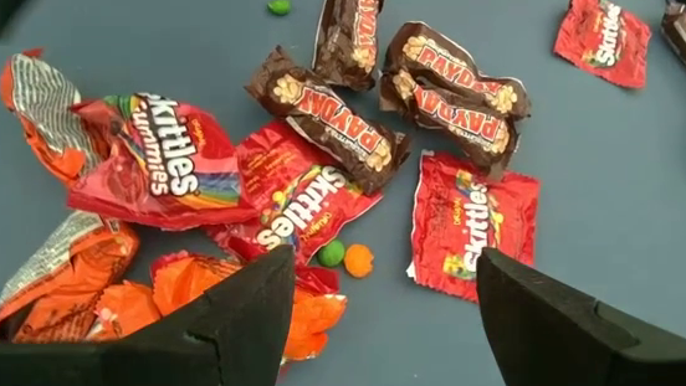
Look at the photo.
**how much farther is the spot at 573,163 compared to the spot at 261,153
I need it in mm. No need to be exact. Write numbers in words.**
forty-six millimetres

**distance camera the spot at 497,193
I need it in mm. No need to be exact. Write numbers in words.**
two hundred thirty-three millimetres

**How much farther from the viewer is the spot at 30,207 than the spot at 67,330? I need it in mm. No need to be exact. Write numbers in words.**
thirty millimetres

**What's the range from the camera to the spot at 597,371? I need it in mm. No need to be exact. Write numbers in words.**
sixty-one millimetres

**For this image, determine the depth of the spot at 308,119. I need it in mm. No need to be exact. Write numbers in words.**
two hundred seventeen millimetres

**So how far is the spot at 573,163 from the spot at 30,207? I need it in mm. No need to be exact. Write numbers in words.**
three hundred seven millimetres

